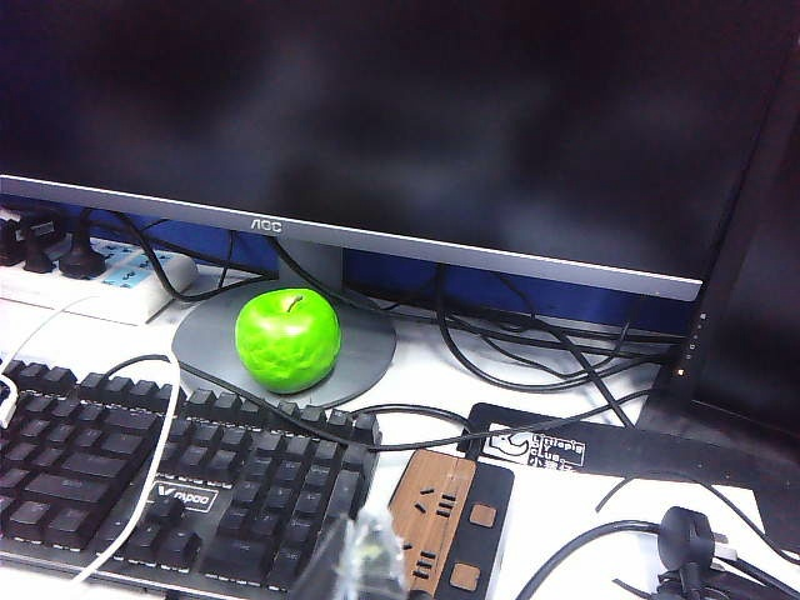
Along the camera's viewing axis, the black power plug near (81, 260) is 54 cm out.
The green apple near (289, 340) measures 8 cm across.
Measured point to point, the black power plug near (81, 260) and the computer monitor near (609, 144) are 47 cm apart.
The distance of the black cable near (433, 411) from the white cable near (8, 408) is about 30 cm.
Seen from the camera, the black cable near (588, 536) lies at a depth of 36 cm.
